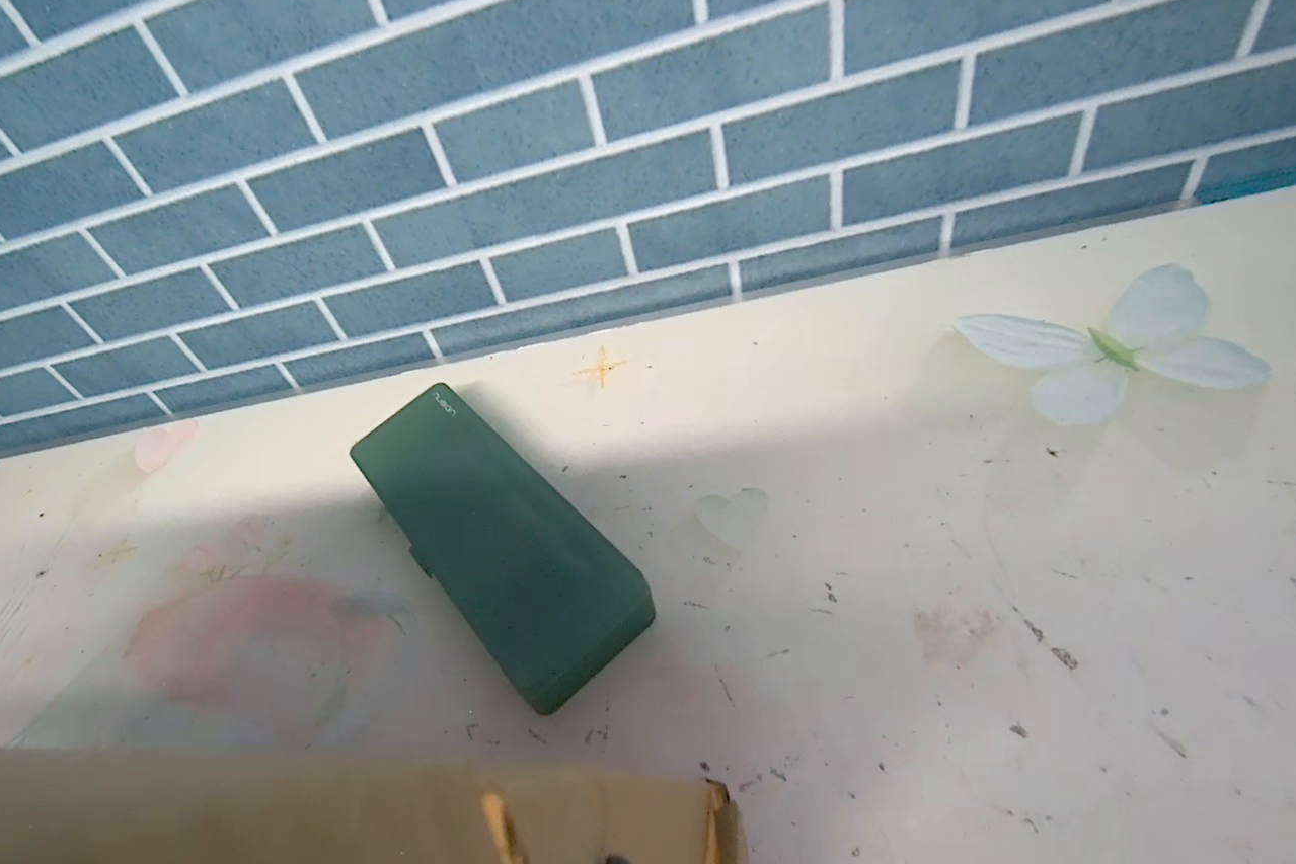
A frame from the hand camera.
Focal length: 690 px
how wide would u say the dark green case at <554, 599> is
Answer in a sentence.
In reality, the dark green case at <554, 599> is 68 millimeters wide.
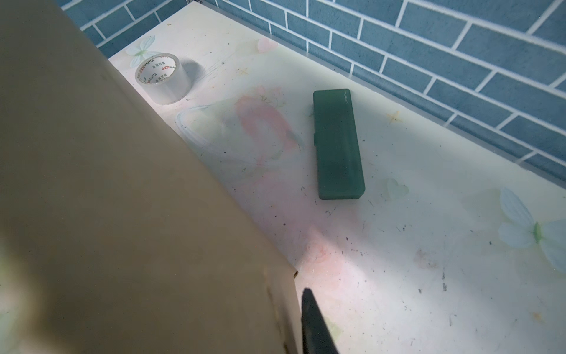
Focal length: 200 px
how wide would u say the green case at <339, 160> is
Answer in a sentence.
In reality, the green case at <339, 160> is 69 millimeters wide.
